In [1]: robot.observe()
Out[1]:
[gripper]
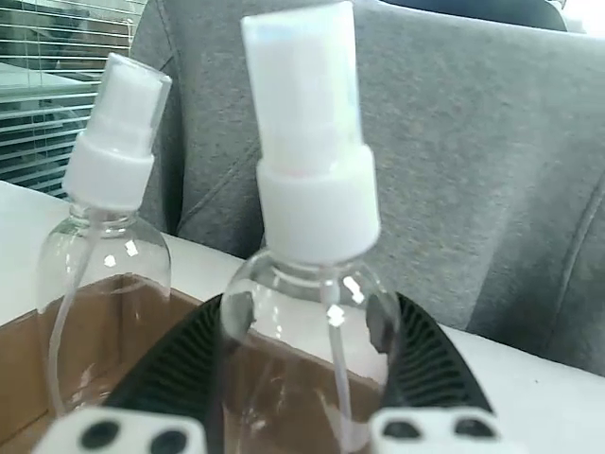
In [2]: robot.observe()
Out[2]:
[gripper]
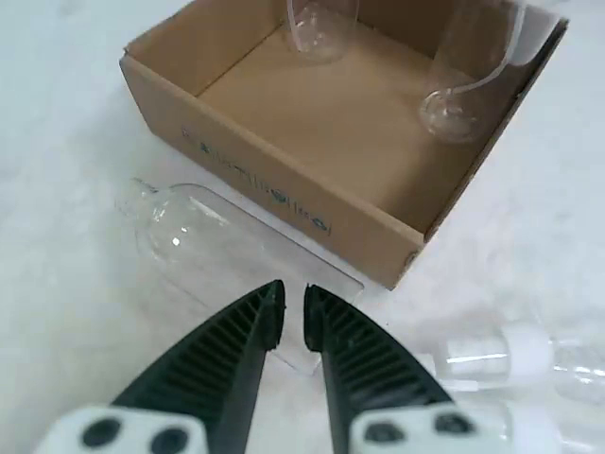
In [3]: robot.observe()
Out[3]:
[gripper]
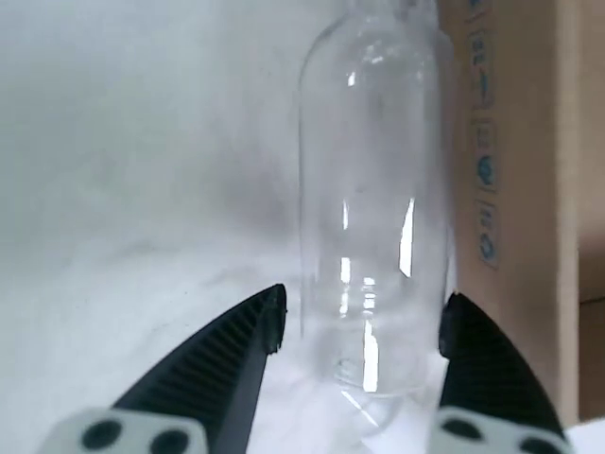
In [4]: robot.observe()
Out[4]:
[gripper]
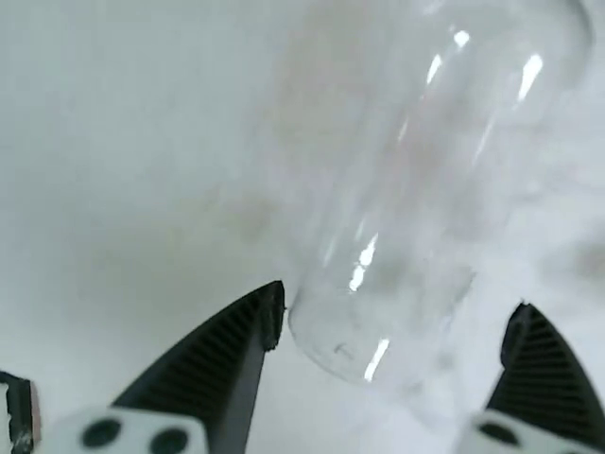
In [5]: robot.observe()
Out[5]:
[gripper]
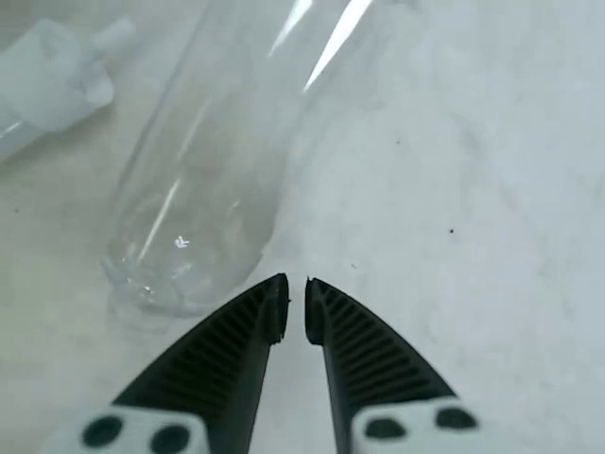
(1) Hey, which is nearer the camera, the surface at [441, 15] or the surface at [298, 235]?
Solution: The surface at [441, 15].
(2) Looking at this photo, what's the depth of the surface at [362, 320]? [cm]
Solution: 11.1 cm.
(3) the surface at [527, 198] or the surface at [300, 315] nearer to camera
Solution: The surface at [527, 198].
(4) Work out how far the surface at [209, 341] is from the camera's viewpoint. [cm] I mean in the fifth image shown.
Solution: 10.3 cm.
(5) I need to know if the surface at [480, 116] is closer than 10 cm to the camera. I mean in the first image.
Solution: No.
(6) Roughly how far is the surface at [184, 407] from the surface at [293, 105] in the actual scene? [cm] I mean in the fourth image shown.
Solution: 8.9 cm.
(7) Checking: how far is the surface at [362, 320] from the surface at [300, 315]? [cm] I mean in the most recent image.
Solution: 4.7 cm.
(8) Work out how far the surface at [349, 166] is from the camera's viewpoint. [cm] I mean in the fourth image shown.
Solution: 14.1 cm.
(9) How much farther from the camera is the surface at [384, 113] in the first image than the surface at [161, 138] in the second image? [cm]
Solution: 4.8 cm.
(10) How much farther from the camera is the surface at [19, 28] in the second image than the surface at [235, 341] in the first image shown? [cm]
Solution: 18.6 cm.
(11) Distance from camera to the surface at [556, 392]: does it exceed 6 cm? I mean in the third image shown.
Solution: Yes.
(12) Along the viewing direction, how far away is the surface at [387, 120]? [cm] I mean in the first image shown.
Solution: 29.2 cm.
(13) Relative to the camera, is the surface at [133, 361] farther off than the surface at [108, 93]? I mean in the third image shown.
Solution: Yes.
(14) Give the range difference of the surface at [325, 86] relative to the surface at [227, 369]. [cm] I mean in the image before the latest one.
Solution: 3.5 cm.
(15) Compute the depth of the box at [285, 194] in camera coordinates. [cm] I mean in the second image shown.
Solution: 19.6 cm.
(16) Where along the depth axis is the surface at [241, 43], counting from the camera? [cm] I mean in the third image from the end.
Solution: 13.4 cm.
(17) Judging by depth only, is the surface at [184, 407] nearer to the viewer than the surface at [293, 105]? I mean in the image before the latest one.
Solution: Yes.
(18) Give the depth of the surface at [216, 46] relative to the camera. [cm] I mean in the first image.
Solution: 34.2 cm.
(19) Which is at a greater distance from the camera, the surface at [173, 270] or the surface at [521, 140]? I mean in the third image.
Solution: The surface at [173, 270].
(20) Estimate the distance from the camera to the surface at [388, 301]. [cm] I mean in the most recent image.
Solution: 14.8 cm.
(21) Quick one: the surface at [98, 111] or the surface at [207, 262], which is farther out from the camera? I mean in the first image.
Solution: The surface at [207, 262].
